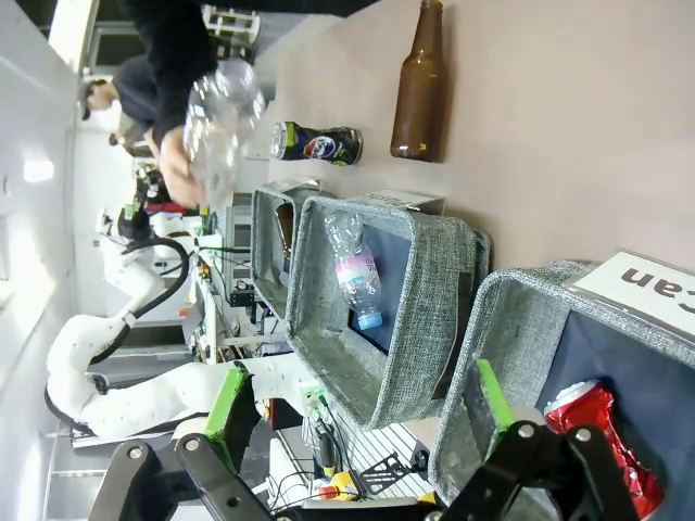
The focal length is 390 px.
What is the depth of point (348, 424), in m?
0.93
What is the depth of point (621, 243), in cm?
25.0
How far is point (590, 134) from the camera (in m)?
0.27
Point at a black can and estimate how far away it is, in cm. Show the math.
Location: (317, 143)
Opposite edges: (272, 139), (362, 148)
Size in pixels = √((362 - 272)² + (148 - 139)²) = 90 px
Real size ≈ 13.6 cm
Distance from the camera = focal length · real size / size in pixels = 390 · 13.6 / 90 = 58.9 cm
